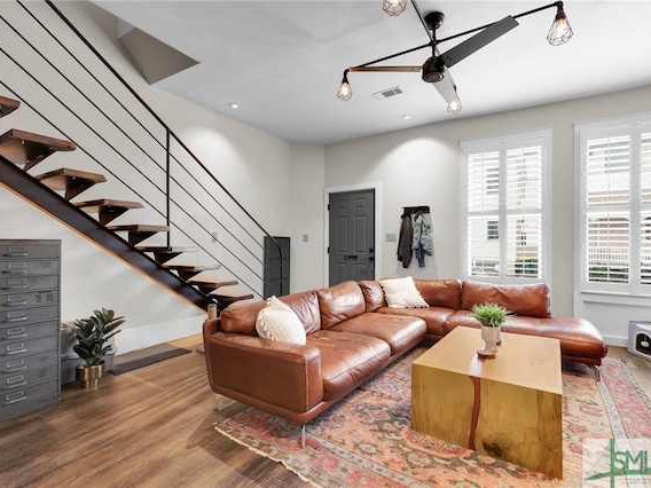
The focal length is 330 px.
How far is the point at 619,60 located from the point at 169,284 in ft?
16.7

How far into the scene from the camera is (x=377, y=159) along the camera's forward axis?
557 centimetres

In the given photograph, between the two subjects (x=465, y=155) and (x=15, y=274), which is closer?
(x=15, y=274)

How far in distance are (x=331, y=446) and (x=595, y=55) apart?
413 cm

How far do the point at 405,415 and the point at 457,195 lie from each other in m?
3.49

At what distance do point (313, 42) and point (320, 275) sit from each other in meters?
3.90

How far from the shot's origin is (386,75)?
11.7 feet

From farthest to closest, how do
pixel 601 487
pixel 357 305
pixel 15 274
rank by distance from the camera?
pixel 357 305, pixel 15 274, pixel 601 487

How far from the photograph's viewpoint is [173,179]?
13.7 feet

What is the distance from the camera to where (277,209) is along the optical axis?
233 inches

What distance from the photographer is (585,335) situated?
2879mm

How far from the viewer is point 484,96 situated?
407cm

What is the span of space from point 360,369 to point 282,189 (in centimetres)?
422

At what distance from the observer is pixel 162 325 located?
4110 millimetres

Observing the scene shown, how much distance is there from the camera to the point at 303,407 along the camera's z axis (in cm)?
194

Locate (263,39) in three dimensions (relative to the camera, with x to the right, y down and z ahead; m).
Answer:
(-0.56, -1.84, 2.99)

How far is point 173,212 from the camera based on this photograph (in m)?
4.24

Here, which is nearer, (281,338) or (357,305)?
(281,338)

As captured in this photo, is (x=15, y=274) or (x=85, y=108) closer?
(x=15, y=274)

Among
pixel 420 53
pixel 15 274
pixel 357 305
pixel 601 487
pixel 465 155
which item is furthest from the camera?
pixel 465 155

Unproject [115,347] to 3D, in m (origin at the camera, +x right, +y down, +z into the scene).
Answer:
(-2.09, 1.03, 3.35)

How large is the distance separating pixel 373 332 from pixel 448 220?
2646 mm

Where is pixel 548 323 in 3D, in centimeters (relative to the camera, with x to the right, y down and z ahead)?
(220, 79, 322)
